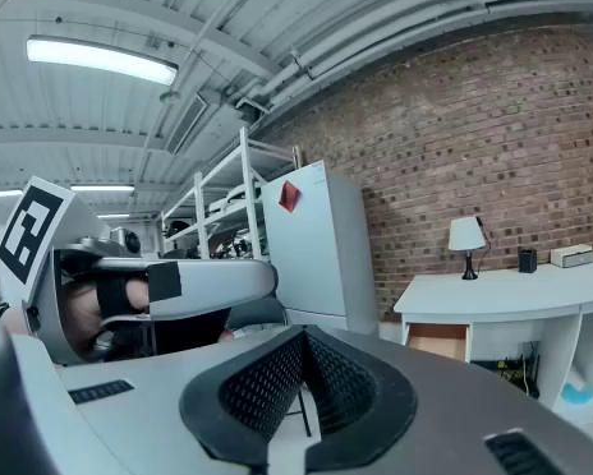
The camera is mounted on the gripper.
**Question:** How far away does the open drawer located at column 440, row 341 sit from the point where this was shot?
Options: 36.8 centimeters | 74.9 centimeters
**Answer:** 74.9 centimeters

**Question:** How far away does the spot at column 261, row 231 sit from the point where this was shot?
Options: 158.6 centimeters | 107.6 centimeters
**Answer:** 158.6 centimeters

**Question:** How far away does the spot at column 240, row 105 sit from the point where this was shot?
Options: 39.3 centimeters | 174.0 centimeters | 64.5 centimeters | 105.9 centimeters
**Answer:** 174.0 centimeters

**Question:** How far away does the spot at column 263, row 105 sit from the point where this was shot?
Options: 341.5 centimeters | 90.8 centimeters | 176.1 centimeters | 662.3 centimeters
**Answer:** 176.1 centimeters

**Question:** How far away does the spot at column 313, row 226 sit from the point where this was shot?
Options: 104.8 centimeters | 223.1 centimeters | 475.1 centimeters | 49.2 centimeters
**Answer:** 104.8 centimeters

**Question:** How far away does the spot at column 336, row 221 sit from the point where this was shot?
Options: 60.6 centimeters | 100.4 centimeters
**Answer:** 100.4 centimeters

